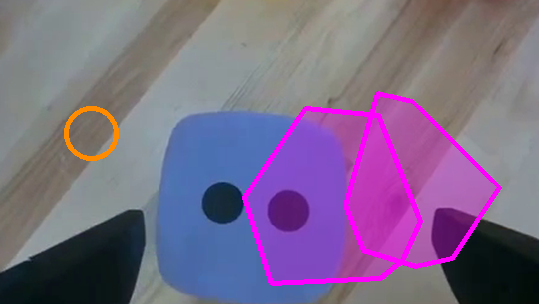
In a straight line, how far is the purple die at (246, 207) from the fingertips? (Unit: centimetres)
approximately 5.4 cm
